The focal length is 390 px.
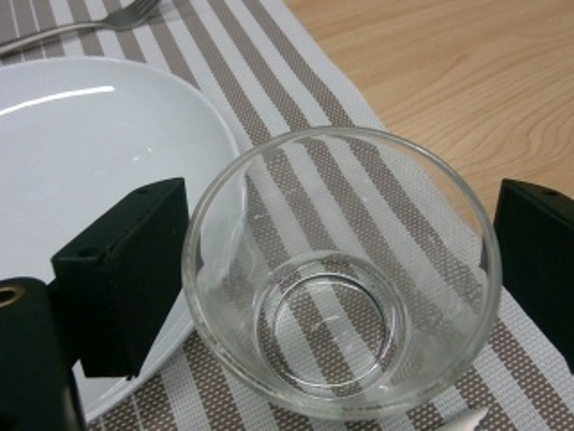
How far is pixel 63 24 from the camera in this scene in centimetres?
28.3

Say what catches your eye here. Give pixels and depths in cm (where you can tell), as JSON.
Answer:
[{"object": "glass bowl", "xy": [341, 270]}, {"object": "striped mat", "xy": [422, 87], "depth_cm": 23.4}]

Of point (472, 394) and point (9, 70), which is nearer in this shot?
point (472, 394)

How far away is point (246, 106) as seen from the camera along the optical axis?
0.232 m

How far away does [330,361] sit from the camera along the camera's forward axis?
0.146m

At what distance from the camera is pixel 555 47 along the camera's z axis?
0.811ft

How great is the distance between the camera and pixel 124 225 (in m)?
0.079

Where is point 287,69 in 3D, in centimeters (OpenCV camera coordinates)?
(0.1, -9.3, 24.7)

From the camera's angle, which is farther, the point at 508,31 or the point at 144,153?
the point at 508,31

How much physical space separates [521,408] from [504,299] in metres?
0.044

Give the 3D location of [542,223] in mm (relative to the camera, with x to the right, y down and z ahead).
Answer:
(55, 2, 80)

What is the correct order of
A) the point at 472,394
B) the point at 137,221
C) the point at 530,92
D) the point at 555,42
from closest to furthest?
the point at 137,221, the point at 472,394, the point at 530,92, the point at 555,42

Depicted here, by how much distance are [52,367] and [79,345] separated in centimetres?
2.2

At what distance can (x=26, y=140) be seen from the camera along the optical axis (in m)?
0.222

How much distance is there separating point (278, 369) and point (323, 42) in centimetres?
21.0

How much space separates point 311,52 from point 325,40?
0.016 meters

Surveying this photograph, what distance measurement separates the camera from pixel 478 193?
0.194 m

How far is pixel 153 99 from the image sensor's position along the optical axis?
0.223m
